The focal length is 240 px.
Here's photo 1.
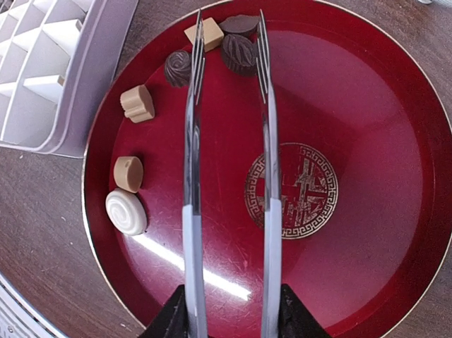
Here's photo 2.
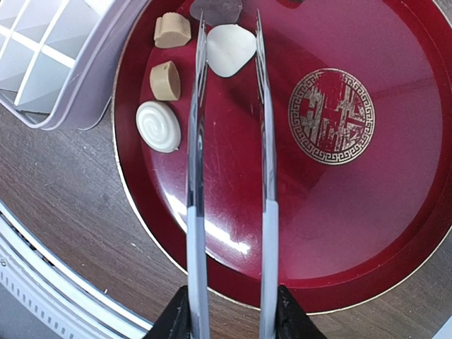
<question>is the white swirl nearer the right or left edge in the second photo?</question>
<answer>left</answer>
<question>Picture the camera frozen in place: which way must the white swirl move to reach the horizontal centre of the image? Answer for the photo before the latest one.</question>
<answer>right</answer>
